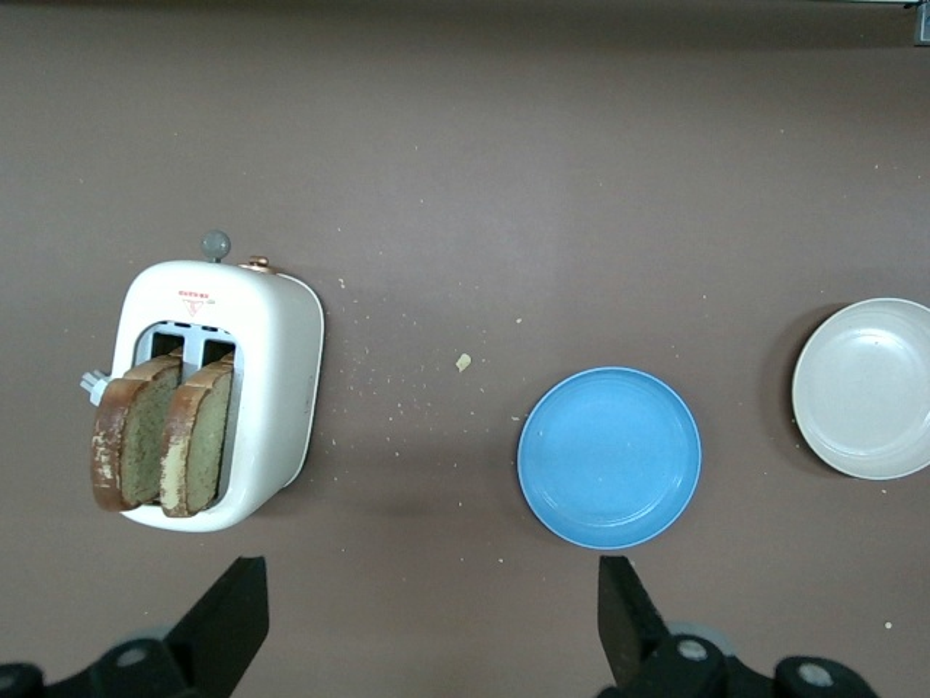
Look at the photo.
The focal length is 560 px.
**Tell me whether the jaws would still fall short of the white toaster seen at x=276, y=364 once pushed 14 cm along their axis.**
yes

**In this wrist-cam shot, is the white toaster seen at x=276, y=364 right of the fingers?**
no

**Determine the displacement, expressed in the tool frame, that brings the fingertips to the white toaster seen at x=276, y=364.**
left by 15.0 cm; up by 2.8 cm; forward by 30.4 cm

